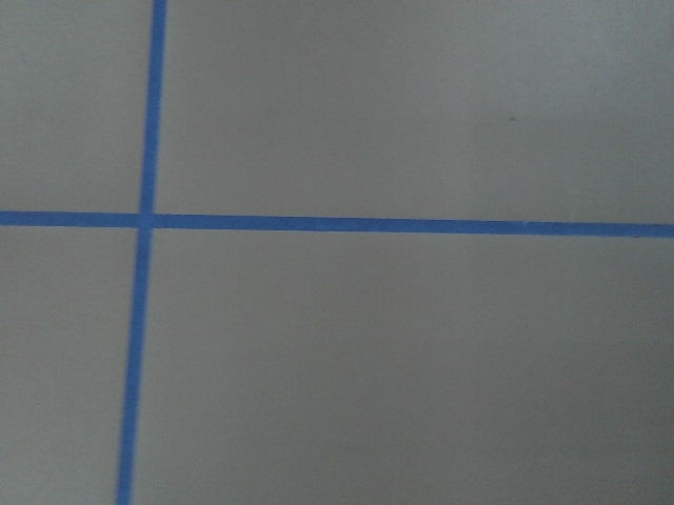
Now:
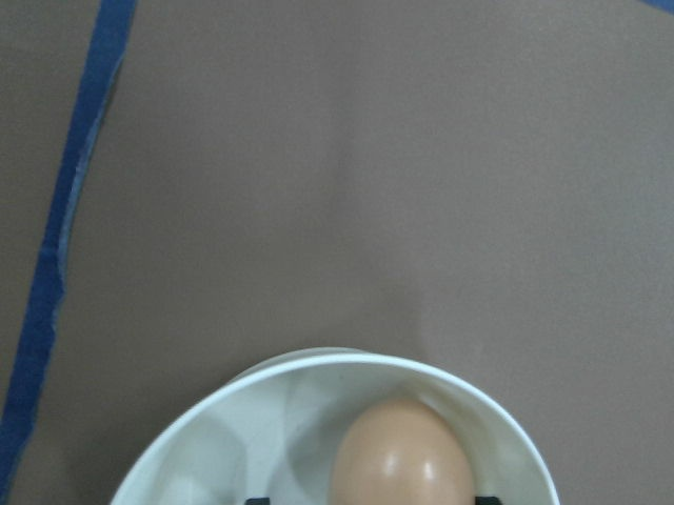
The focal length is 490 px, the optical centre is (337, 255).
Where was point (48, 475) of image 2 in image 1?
out of view
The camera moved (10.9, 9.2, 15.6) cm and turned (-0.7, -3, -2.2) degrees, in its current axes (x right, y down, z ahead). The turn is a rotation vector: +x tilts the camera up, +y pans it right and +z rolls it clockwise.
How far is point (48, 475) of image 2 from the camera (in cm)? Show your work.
Match in image 1: out of view, so can't triangulate
Depth by eye ~ 16.7 cm
